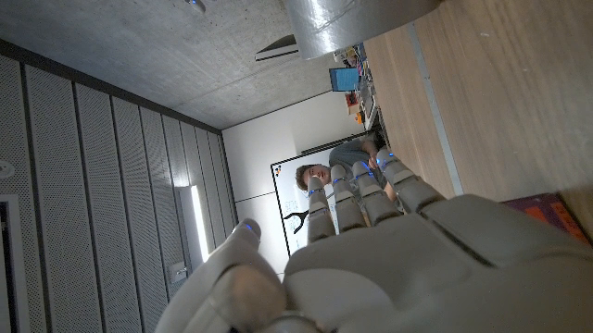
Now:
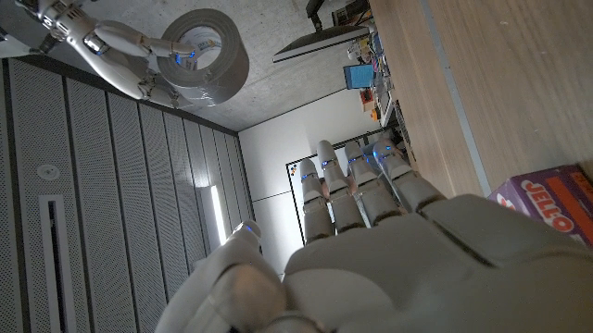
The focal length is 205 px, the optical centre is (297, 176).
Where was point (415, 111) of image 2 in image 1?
[396, 119]
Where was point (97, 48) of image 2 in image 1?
moved
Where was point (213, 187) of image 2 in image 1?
[193, 187]
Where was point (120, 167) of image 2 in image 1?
[89, 165]
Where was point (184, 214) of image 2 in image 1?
[161, 215]
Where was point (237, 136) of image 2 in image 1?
[220, 134]
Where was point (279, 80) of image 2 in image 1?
[264, 79]
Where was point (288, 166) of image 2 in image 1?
[273, 166]
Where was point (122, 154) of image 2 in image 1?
[91, 151]
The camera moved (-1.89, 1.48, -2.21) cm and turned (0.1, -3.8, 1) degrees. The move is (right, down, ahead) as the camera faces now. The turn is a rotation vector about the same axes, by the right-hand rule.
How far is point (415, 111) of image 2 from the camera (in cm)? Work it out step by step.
Match in image 1: (396, 119)
Lens distortion: small
Corrected for the turn = (396, 119) rotated by (-0.1, 3.8, -1) degrees = (412, 115)
Parallax in y = 115 - 111 = 4 px, too small to triangulate
Depth ≈ 44.4 cm
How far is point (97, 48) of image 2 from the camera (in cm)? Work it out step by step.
Match in image 1: it moved, so can't triangulate
Depth ≈ 31.9 cm
